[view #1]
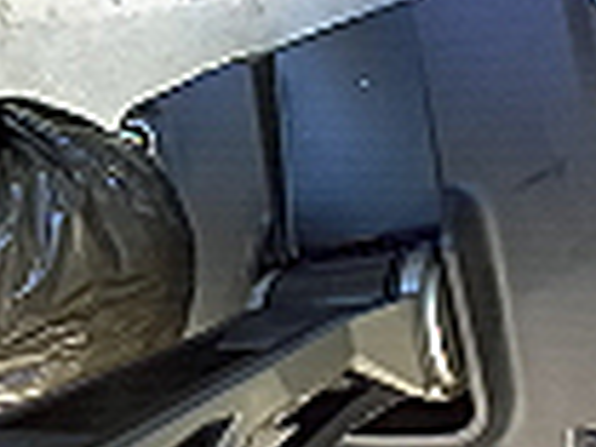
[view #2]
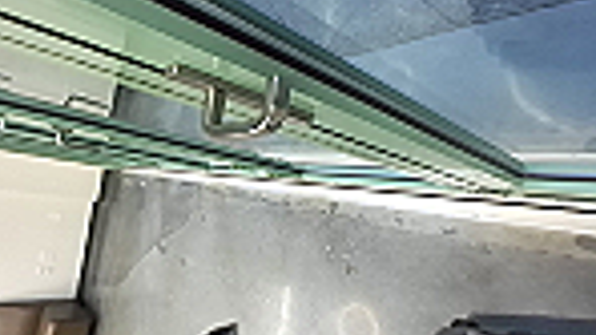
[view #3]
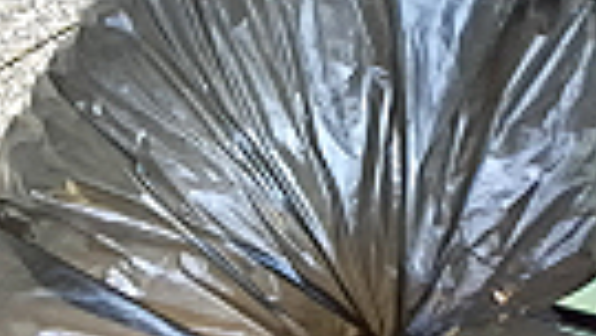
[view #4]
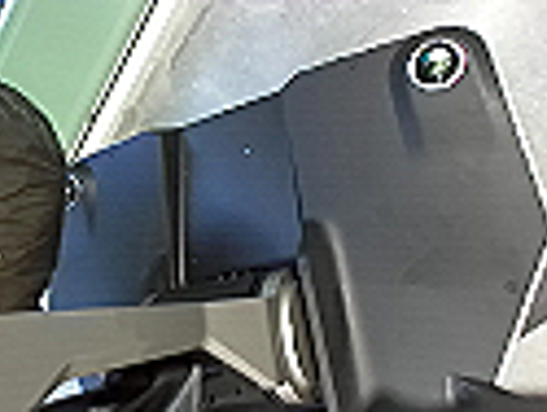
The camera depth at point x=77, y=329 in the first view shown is 35 cm.
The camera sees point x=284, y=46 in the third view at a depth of 13 cm.
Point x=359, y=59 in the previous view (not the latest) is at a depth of 13 cm.
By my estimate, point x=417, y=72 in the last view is 43 cm from the camera.
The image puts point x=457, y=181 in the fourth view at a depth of 40 cm.
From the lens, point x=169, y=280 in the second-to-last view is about 13 cm away.
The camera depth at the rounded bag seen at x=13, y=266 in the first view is 33 cm.
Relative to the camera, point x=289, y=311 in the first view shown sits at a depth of 42 cm.
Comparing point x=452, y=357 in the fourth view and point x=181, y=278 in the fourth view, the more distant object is point x=181, y=278 in the fourth view.
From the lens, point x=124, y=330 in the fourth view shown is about 22 cm away.
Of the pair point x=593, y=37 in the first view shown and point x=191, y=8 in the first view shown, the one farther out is point x=191, y=8 in the first view shown.
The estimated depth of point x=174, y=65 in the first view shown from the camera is 92 cm.
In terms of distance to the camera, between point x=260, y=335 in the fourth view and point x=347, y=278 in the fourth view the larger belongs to point x=347, y=278 in the fourth view.
